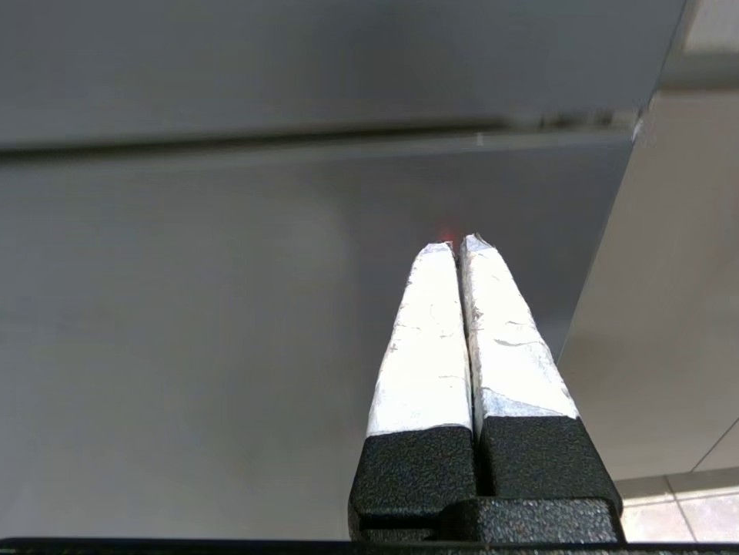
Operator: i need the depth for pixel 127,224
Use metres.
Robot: 0.276 metres.
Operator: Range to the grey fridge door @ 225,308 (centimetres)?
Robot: 32.4 centimetres.
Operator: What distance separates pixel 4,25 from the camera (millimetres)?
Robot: 210 millimetres.
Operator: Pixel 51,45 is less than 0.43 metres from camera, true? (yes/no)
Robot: Yes.
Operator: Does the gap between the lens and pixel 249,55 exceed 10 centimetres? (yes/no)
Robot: Yes.
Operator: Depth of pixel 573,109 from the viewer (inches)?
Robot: 9.8 inches.
